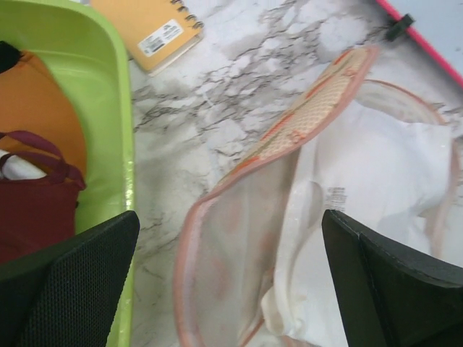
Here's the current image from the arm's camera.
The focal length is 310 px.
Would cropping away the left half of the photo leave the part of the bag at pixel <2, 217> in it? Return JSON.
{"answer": "no"}
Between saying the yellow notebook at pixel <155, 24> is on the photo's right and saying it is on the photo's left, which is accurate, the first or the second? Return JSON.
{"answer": "the second"}
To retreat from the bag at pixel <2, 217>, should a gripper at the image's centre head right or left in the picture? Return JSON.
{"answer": "right"}
